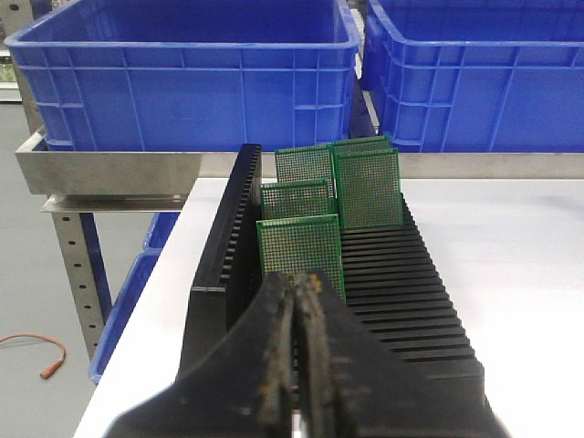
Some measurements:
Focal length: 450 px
### If you stretched a string from the black rack at (392, 302) straight to the surface at (24, 349), how long would it be (meters)?
1.385

### Can you see whether the surface at (318, 364) or the black rack at (392, 302) is farther from the camera?
black rack at (392, 302)

### For this image, determine the depth of the surface at (425, 414). Report lengths in meters.
0.057

